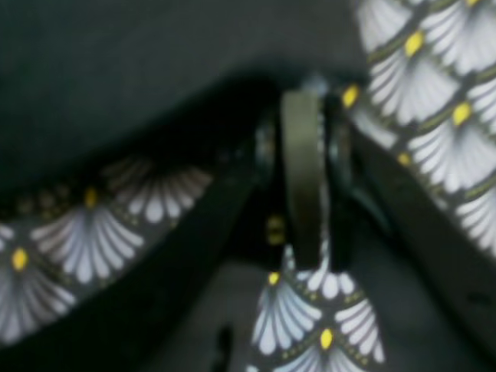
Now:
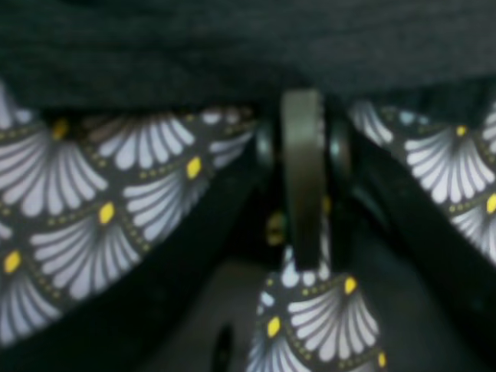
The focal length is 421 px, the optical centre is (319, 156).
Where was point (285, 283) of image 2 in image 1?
hidden
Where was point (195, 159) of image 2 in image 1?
[23, 248]
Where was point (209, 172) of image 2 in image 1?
[40, 257]
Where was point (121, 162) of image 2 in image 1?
out of view
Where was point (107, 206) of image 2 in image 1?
out of view
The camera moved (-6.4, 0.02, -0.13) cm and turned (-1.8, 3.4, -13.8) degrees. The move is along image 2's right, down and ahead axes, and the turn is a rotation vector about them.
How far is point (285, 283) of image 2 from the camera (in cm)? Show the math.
In image 1: hidden, so can't triangulate
Estimated depth ≈ 13.0 cm
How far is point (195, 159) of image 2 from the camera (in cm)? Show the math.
In image 1: (23, 248)
Lens distortion: small
Without the rotation = (23, 248) rotated by (1.8, -3.4, 13.8) degrees = (-27, 159)
Parallax in x = -27 - 195 = -222 px
Pixels from centre = -27 - 319 = -346 px
Depth = (focal length * move right - pixels from centre * move ahead) / parallax = (421 * (-6.4) - (-346) * (-0.13)) / (-222) = (-2694.4 - 44.98) / (-222) = -2739.38 / (-222) = 12.3 cm
